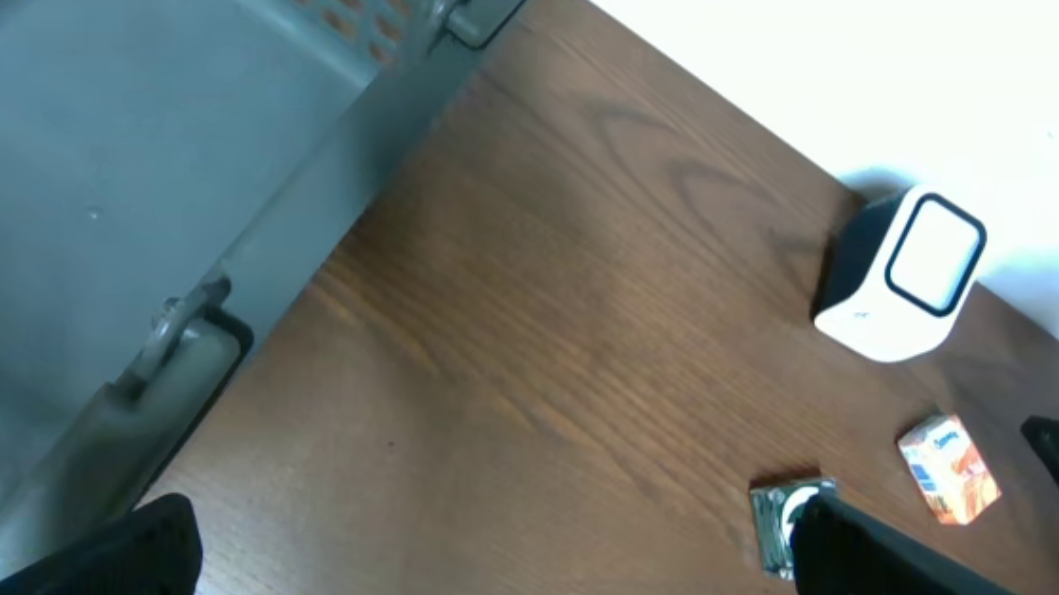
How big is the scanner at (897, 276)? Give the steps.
True size ~ 13.6 cm
Edges: (860, 351), (939, 193)
Size in the image = sqrt((939 - 860)**2 + (351 - 193)**2) = 177 px
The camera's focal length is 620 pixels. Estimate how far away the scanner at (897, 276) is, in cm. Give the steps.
Depth = focal length * true size / size in the image = 620 * 13.6 / 177 = 47.6 cm
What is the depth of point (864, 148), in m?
0.531
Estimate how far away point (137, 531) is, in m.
0.080
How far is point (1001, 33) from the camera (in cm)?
40.9
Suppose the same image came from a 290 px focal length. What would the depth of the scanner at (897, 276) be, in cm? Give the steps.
Depth = focal length * true size / size in the image = 290 * 13.6 / 177 = 22.3 cm
